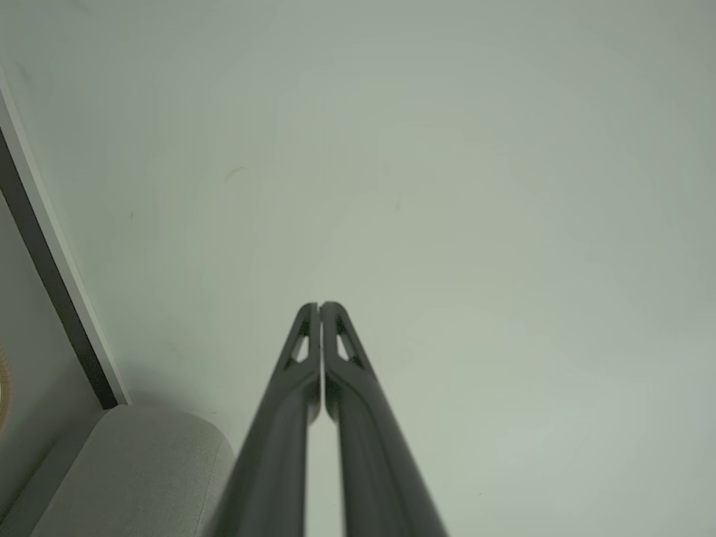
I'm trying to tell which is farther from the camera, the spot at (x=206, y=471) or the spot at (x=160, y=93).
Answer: The spot at (x=206, y=471).
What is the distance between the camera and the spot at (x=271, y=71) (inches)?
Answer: 18.1 inches.
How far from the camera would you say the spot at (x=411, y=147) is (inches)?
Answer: 20.7 inches.
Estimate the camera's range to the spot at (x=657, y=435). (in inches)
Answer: 35.6 inches.
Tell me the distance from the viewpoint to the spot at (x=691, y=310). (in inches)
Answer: 27.7 inches.
